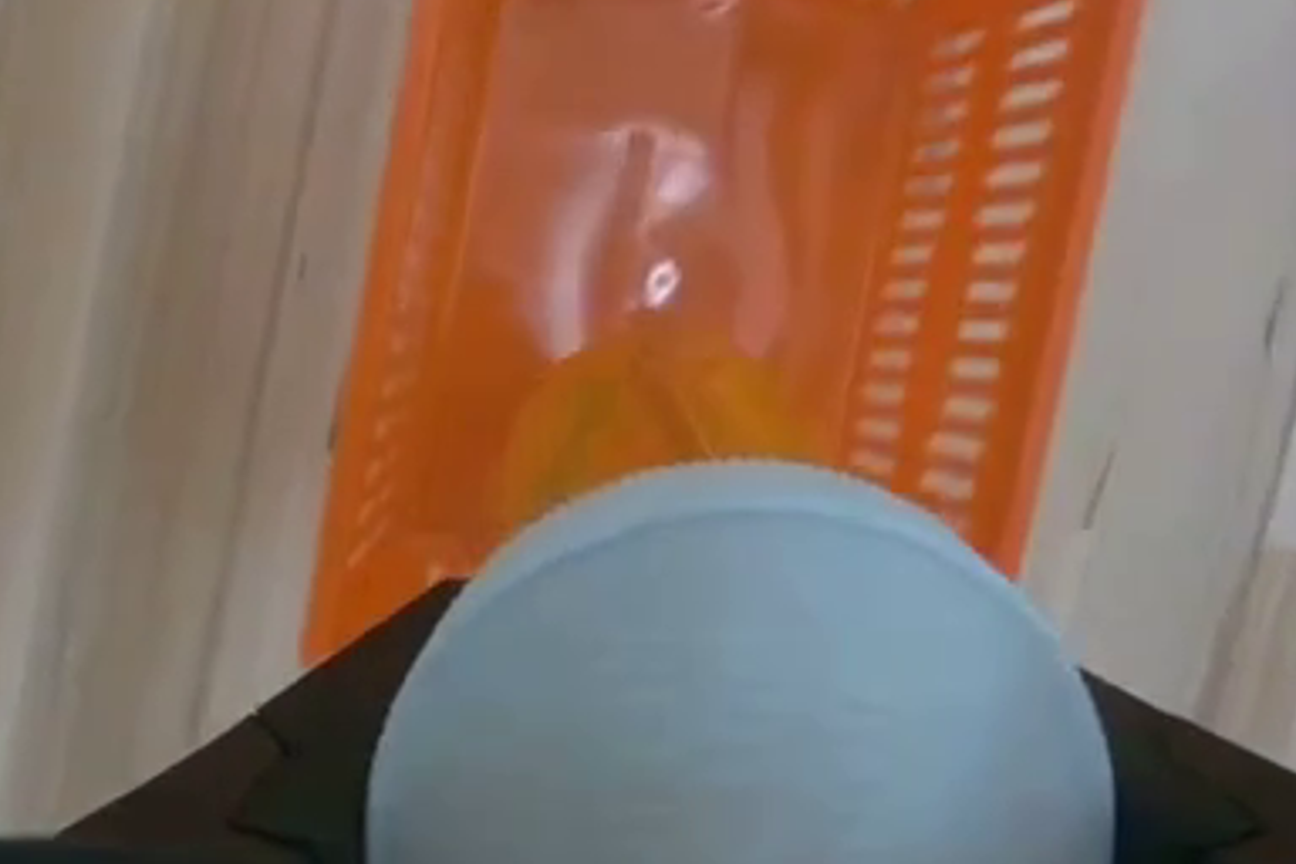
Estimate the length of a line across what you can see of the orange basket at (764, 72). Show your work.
Actual span ≈ 11.1 cm
Edges: (385, 188), (1072, 314)
Span in the image = √((1072 − 385)² + (314 − 188)²) = 698 px
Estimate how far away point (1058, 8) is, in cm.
17.9
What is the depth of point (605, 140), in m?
0.21
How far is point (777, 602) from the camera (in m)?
0.06
